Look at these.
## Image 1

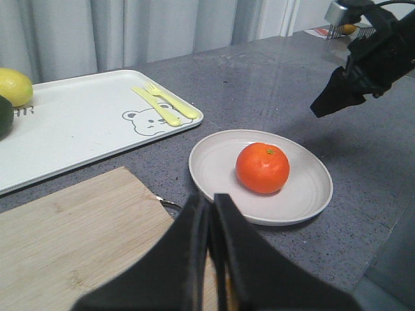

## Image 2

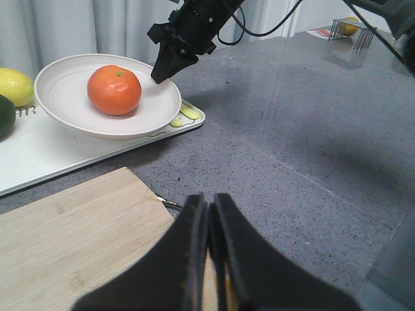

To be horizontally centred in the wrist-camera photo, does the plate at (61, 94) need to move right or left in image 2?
Right
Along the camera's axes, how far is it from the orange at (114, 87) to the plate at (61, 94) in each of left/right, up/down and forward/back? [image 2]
0.081 meters to the left; 0.007 meters down; 0.022 meters forward
